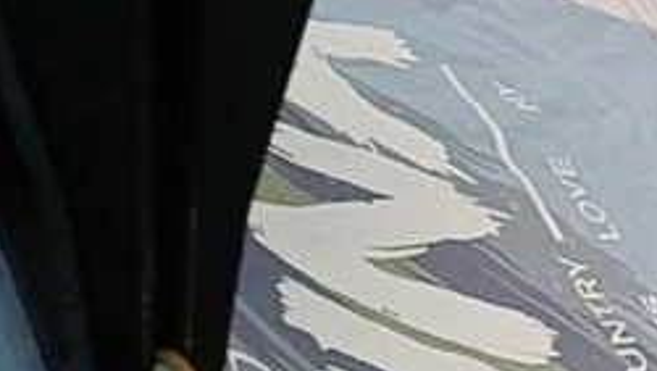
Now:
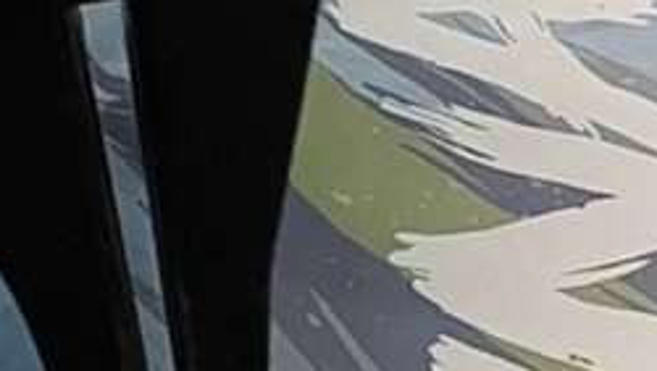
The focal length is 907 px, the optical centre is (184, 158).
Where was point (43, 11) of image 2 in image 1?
moved
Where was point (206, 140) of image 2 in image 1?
moved
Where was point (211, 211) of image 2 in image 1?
moved
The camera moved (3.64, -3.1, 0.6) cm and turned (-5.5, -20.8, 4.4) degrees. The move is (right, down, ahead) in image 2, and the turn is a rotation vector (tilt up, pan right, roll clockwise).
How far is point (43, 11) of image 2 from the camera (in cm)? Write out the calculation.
Match in image 1: it moved, so can't triangulate
Estimated depth ≈ 7.2 cm
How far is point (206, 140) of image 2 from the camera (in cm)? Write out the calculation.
Match in image 1: it moved, so can't triangulate
Estimated depth ≈ 7.6 cm
